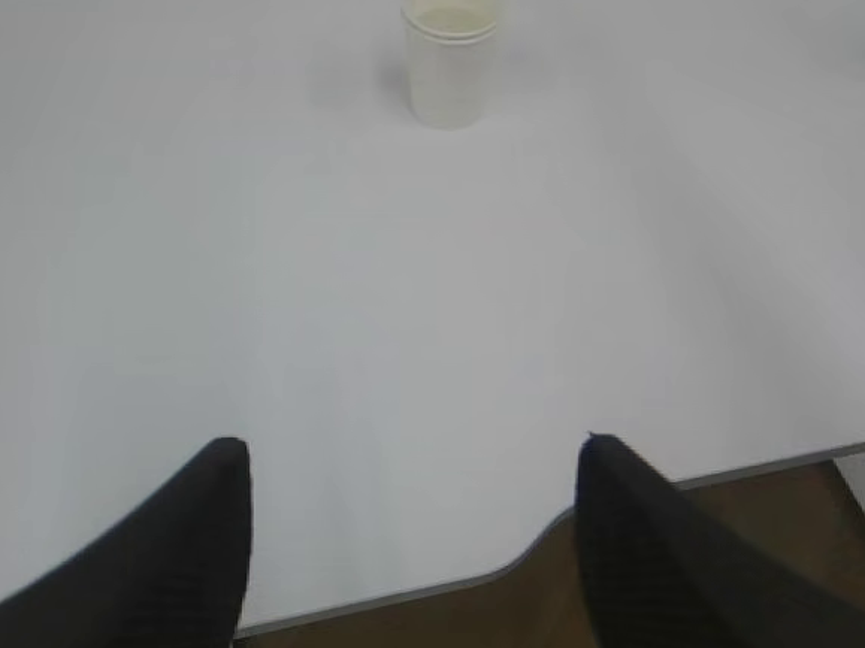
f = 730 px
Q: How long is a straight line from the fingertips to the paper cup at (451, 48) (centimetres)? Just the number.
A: 40.4
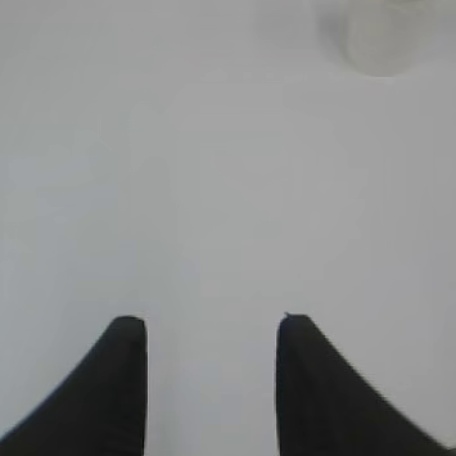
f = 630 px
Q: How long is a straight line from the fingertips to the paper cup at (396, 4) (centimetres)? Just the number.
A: 38.9
